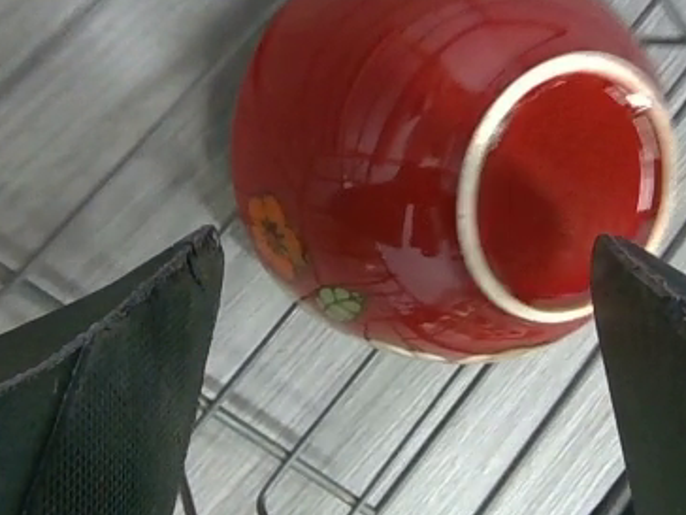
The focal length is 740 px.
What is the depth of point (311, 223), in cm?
16.0
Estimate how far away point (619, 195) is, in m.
0.164
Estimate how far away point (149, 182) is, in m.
0.198
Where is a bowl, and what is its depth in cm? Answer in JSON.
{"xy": [391, 149], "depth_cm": 14.8}
